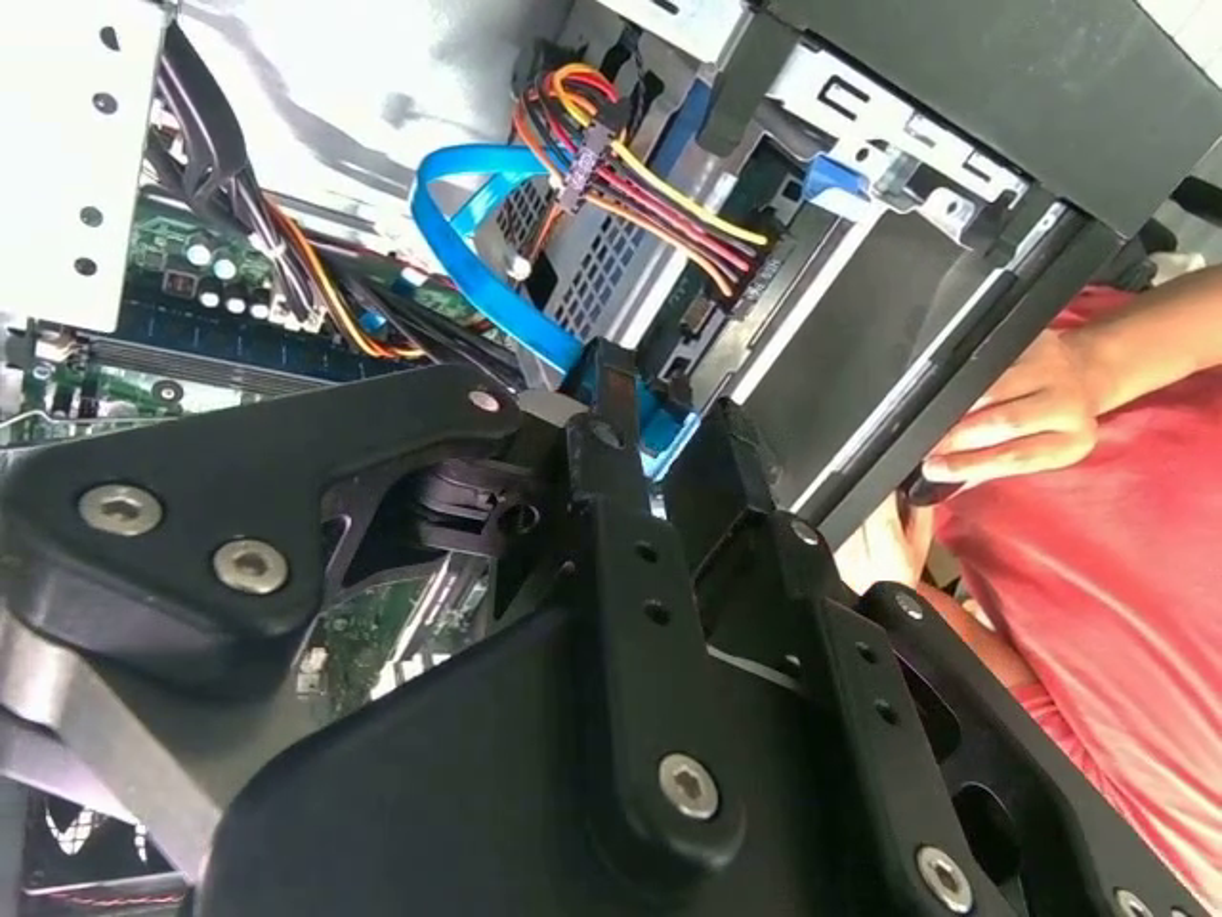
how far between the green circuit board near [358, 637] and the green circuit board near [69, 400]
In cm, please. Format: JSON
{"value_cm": 20}
